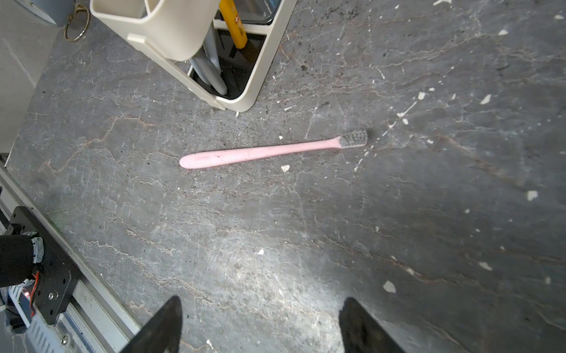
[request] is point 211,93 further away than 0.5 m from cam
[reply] Nope.
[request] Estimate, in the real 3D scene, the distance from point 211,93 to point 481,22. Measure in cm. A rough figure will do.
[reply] 22 cm.
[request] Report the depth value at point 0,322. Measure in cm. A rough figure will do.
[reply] 30 cm.
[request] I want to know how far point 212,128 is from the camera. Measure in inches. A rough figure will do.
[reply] 9 in.
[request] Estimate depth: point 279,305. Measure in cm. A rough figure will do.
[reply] 18 cm.
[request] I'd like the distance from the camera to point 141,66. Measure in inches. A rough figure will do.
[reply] 11 in.
